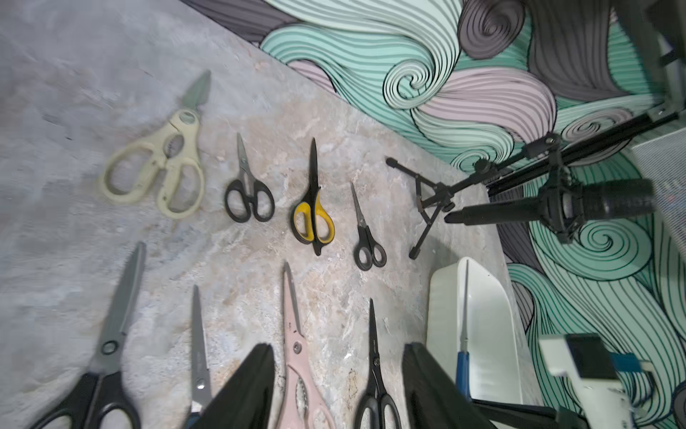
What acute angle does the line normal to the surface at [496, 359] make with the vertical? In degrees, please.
81
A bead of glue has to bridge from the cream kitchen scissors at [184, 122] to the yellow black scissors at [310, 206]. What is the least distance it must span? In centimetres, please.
11
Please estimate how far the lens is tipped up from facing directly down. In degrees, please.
42
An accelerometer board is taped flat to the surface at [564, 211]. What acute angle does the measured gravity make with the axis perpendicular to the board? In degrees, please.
37
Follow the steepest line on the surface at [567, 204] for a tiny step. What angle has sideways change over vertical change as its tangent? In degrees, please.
52
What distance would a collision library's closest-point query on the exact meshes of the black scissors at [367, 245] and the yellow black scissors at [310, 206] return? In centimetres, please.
5
